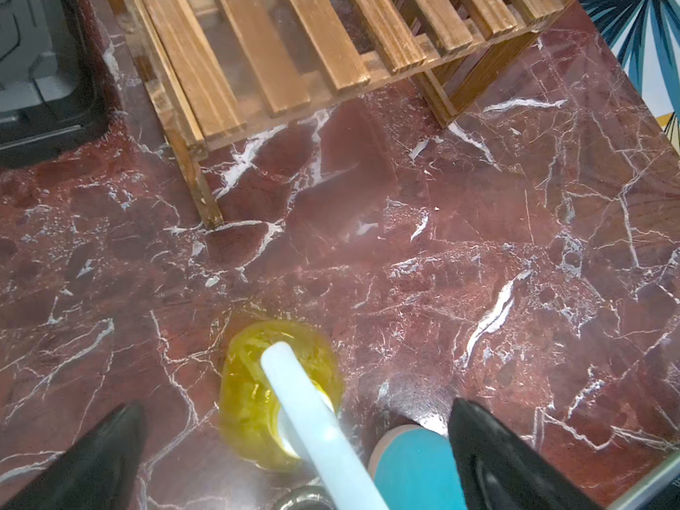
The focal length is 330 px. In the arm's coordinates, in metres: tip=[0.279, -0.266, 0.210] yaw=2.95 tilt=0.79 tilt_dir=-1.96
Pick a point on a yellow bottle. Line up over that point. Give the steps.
Yellow bottle: at (250, 406)
Where the gripper would land: (280, 396)
Error right in the image ≈ -0.007 m
Error up in the image ≈ -0.013 m
Image right, in the arm's axes = (cos(yaw), sin(yaw)) = (cos(2.95), sin(2.95)) = (-0.982, 0.190)
Image up, in the arm's axes = (-sin(yaw), cos(yaw)) = (-0.190, -0.982)
Move = error right × image right + error up × image up = -0.007 × (-0.982, 0.190) + (-0.013) × (-0.190, -0.982) = (0.009, 0.011) m
New position = tip + move = (0.279, -0.266) + (0.009, 0.011) = (0.288, -0.255) m
Length of the move = √(0.009² + 0.011²) = 0.014 m
Lined up before the move (within 0.02 m)? 0.014 < 0.02, so yes
